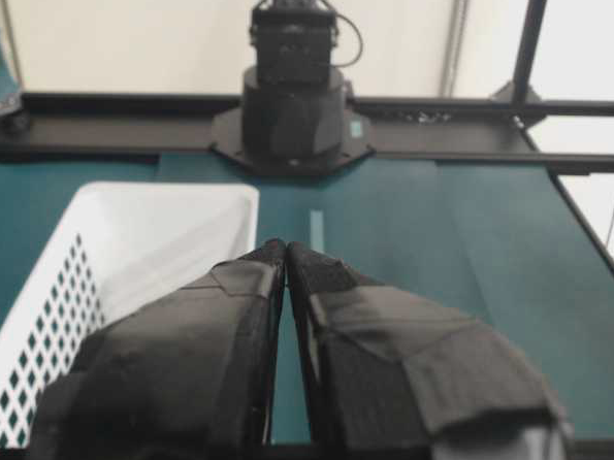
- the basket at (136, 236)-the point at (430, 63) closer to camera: The basket at (136, 236).
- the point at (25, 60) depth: 150.5 centimeters.
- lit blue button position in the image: Can't see any lit blue button.
